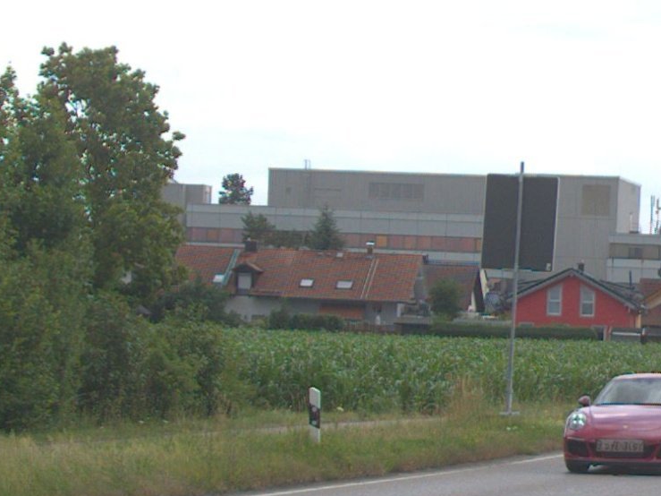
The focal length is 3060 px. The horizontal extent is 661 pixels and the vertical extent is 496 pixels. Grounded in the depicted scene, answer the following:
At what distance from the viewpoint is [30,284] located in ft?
152

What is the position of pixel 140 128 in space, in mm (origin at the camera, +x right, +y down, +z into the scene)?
(-3392, -2123, 55461)

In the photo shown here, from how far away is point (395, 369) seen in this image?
63.7 m

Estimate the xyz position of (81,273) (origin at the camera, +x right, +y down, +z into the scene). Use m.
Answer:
(-3.95, 0.40, 49.06)

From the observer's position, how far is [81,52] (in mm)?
55979

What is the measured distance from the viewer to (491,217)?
168 ft

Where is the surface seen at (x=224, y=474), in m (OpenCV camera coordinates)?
(-1.09, 2.30, 31.36)

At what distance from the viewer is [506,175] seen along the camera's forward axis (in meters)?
51.2

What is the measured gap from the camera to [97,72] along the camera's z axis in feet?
184

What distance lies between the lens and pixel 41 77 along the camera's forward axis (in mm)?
51410

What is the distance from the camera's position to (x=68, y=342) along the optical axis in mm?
46428

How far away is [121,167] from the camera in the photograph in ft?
183

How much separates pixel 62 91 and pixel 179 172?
8.52 feet
